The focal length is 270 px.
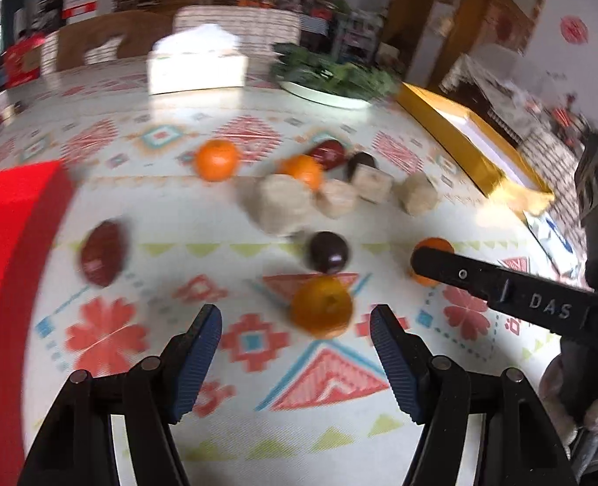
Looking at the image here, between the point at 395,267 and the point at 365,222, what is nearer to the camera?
the point at 395,267

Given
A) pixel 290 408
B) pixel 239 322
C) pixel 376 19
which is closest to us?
pixel 290 408

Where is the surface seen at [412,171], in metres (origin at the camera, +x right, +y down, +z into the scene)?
(0.135, -0.085, 0.293)

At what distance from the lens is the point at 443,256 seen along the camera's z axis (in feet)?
0.461

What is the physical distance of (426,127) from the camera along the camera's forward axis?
16.17 inches

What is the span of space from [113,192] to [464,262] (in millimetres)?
252

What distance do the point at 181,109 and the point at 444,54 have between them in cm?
289.8

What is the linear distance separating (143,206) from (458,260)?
21.3cm

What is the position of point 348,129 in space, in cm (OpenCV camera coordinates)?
(6.5, -14.6, 32.4)

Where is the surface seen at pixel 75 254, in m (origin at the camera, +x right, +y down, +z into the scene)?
(-0.153, 0.009, 0.138)

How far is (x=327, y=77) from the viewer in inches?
13.82

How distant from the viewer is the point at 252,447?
0.100 m

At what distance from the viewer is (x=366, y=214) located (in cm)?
22.1

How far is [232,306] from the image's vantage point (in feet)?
0.482

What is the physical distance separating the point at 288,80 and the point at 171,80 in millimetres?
170

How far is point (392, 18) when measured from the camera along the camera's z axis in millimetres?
2592

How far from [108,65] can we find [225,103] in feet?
1.406

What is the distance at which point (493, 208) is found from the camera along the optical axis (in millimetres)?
295

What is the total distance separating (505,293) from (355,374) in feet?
0.294

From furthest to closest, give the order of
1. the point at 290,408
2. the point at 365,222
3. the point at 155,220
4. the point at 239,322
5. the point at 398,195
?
1. the point at 398,195
2. the point at 365,222
3. the point at 155,220
4. the point at 239,322
5. the point at 290,408

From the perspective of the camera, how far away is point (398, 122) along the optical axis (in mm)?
392

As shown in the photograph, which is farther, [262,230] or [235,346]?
[262,230]

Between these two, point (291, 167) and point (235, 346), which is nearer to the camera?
point (235, 346)
